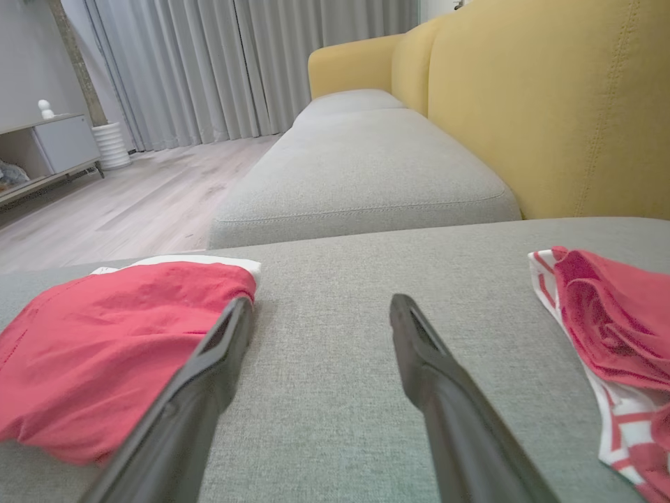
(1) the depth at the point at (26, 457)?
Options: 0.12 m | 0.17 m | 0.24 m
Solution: 0.17 m
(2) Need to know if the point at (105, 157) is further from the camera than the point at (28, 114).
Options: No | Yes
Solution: Yes
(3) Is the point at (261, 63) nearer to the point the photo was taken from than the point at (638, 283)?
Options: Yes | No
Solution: No
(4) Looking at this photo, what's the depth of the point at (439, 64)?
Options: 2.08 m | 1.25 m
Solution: 1.25 m
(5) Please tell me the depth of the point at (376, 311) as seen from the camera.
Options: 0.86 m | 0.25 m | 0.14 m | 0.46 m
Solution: 0.25 m
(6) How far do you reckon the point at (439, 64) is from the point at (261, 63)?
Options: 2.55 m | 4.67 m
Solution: 2.55 m
